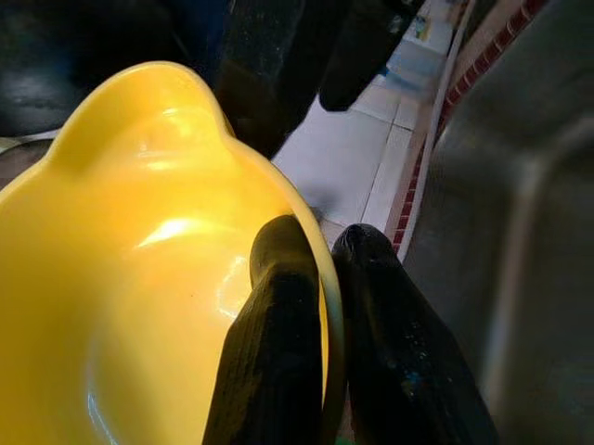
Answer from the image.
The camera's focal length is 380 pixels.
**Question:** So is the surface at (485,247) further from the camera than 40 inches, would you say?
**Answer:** No

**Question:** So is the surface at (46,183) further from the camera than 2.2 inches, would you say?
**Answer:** Yes

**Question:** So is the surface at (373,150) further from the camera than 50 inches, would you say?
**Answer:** No

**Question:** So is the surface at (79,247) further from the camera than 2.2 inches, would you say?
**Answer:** Yes

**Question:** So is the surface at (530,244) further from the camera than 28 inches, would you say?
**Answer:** No

